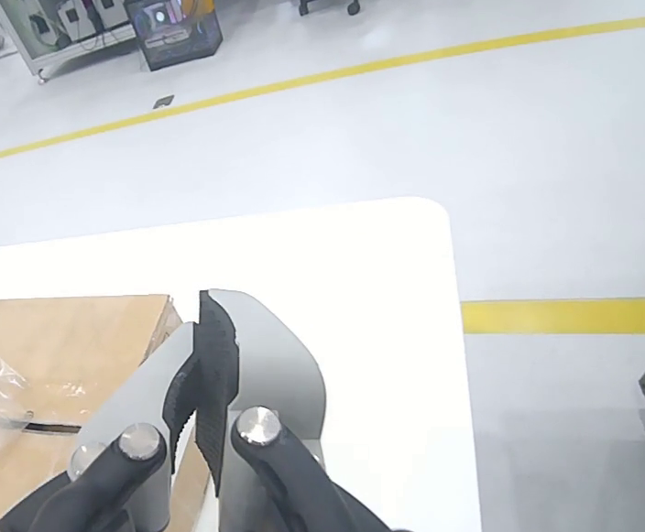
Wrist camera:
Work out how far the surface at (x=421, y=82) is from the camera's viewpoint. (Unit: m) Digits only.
2.2
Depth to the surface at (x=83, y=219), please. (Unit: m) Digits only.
1.9
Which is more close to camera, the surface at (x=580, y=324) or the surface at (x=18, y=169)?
surface at (x=580, y=324)
